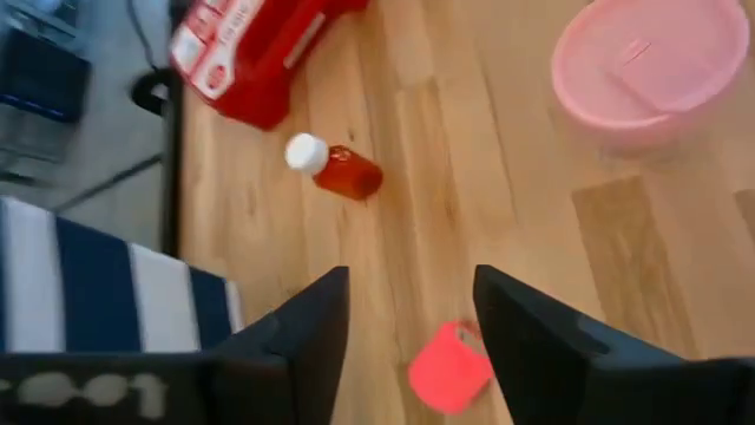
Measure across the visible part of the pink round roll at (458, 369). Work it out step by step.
Actual size ≈ 5.3 cm
Opposite edges: (427, 343), (483, 390)
Size in pixels = √((483 - 427)² + (390 - 343)²) = 73 px
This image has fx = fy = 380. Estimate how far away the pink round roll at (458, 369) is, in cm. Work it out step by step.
Distance from the camera = focal length · actual size / size in pixels = 380 · 5.3 / 73 = 27.6 cm
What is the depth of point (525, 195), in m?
0.32
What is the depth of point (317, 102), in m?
0.46
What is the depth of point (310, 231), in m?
0.43
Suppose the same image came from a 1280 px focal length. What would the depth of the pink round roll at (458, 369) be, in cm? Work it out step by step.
Distance from the camera = focal length · actual size / size in pixels = 1280 · 5.3 / 73 = 92.9 cm
